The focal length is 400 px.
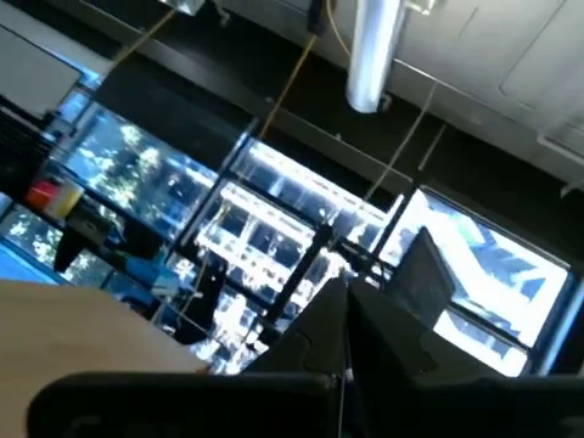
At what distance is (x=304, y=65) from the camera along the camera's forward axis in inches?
131.54

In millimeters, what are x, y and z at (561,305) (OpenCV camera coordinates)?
(2107, 681, 2968)

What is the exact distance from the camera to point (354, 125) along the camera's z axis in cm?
320.7

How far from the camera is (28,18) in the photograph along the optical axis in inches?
148.90

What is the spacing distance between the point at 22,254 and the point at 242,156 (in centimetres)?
195.8

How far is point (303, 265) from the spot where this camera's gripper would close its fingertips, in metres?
1.273

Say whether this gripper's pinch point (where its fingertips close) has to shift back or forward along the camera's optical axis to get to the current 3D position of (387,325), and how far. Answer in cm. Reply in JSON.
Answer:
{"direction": "back", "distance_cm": 3.5}

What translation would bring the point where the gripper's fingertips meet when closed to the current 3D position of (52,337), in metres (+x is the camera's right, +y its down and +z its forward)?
(-0.225, 0.085, 0.243)

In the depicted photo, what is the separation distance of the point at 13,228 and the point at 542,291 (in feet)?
14.175

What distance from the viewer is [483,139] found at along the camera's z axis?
3.032 metres

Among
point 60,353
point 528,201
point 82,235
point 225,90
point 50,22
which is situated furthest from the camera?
point 50,22

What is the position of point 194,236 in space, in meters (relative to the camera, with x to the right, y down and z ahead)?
(-0.822, 0.149, 3.349)

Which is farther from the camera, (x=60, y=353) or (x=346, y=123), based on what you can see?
(x=346, y=123)

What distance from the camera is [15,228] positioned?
3284 millimetres

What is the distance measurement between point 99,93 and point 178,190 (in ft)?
3.890

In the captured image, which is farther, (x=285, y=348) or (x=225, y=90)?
(x=225, y=90)

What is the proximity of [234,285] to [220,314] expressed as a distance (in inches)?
9.99

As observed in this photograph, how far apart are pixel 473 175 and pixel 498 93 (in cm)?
69.1

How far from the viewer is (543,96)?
94.92 inches

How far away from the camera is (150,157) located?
11.407ft

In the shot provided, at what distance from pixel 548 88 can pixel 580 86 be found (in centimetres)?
17.2

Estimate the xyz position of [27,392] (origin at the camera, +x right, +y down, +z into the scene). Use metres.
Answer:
(-0.173, 0.113, 0.260)

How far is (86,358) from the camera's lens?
1.152 feet

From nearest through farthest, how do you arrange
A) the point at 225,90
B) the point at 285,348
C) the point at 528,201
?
the point at 285,348 < the point at 528,201 < the point at 225,90

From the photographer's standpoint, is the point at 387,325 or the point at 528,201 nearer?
the point at 387,325

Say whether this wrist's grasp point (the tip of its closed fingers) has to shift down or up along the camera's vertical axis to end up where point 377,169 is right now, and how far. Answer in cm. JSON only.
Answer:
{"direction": "up", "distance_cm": 41.5}

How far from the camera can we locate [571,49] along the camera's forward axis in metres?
2.070
